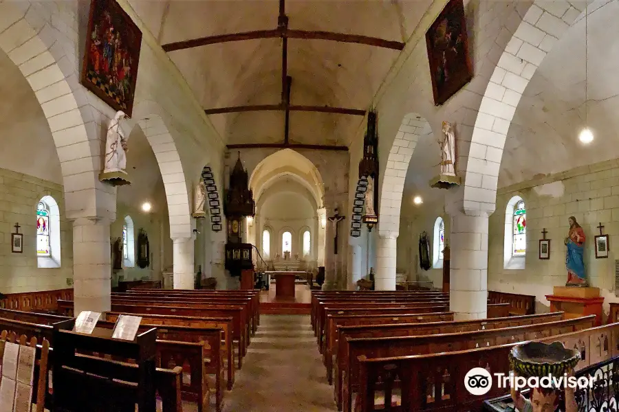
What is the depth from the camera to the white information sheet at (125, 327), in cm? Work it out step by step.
Edge pixels: (130, 315), (122, 339)
Physical span across the line of sight ≈ 18.5 cm
Span in the image = sqrt((130 - 122)^2 + (339 - 315)^2) = 25 px
Focal length ≈ 410 px
Depth = focal length * physical span / span in the image = 410 * 18.5 / 25 = 303.4 cm
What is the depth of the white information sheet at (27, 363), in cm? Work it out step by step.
Edge pixels: (27, 346), (24, 384)
Physical span across the line of sight ≈ 27.1 cm
Span in the image = sqrt((27 - 24)^2 + (384 - 346)^2) = 38 px
Depth = focal length * physical span / span in the image = 410 * 27.1 / 38 = 292.4 cm
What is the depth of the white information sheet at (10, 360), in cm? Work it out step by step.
Edge pixels: (12, 342), (8, 377)
Physical span across the line of sight ≈ 26.1 cm
Span in the image = sqrt((12 - 8)^2 + (377 - 342)^2) = 35 px
Depth = focal length * physical span / span in the image = 410 * 26.1 / 35 = 305.7 cm
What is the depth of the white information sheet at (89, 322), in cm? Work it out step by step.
Edge pixels: (75, 319), (98, 319)
Physical span across the line of sight ≈ 18.1 cm
Span in the image = 98 - 75 = 23 px
Depth = focal length * physical span / span in the image = 410 * 18.1 / 23 = 322.7 cm
